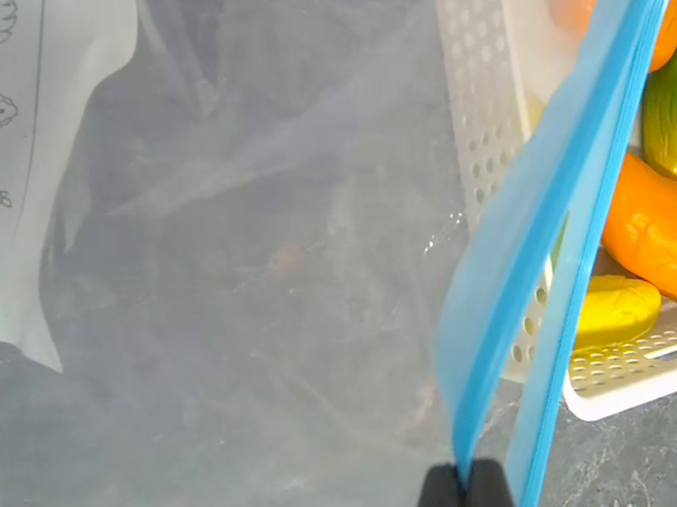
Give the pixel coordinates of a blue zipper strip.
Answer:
[595, 95]

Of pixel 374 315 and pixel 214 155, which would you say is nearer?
pixel 214 155

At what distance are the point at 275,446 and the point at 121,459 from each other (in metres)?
0.068

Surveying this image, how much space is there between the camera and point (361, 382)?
329 millimetres

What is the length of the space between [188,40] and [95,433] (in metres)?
0.181

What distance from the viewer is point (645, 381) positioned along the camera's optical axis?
288 mm

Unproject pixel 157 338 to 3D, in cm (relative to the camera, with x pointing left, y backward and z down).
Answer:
(8.1, -29.7, 3.5)

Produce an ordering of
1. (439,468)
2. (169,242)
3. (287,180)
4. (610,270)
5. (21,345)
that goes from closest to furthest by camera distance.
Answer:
(439,468)
(21,345)
(169,242)
(287,180)
(610,270)

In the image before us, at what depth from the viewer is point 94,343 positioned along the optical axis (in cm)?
28.9

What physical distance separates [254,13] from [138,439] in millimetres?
211

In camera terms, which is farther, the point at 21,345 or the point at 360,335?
the point at 360,335

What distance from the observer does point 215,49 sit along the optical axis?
12.38 inches

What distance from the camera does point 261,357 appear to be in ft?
1.024

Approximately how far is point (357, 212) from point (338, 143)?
0.040 meters

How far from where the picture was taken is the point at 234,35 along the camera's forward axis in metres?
0.319

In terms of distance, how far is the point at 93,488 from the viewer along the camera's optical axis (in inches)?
11.24

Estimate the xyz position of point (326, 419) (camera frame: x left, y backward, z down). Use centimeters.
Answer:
(0.3, -32.1, 8.0)

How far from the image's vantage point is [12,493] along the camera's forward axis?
0.906ft
